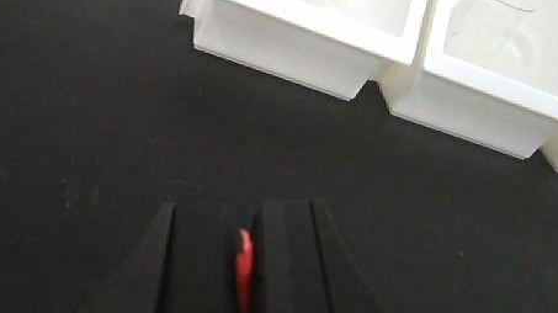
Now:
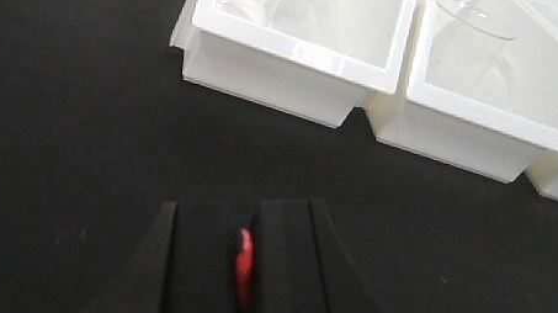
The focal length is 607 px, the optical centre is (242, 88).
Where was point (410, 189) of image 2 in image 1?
[425, 162]
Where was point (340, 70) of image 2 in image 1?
[355, 40]
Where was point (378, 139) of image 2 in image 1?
[392, 113]
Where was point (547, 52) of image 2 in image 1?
out of view
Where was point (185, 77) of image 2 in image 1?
[195, 45]
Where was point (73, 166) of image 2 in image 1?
[81, 131]
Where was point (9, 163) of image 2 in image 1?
[16, 125]
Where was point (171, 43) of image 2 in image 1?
[181, 12]
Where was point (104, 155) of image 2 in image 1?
[113, 121]
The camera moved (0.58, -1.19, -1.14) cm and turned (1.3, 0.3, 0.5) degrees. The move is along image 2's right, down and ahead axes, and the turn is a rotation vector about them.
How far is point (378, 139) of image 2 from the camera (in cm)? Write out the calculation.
In image 1: (392, 113)
Lens distortion: small
Corrected for the turn = (392, 113) rotated by (-1.3, -0.3, -0.5) degrees = (389, 125)
Parallax in y = 125 - 139 = -14 px
Pixels from centre = 125 - 88 = 37 px
Depth = (focal length * move down - pixels from centre * move ahead) / parallax = (607 * (-1.19) - 37 * (-1.14)) / (-14) = (-722.33 - (-42.18)) / (-14) = -680.15 / (-14) = 48.6 cm
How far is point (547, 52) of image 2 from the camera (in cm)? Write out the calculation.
In image 1: out of view, so can't triangulate
Estimated depth ~ 51.7 cm
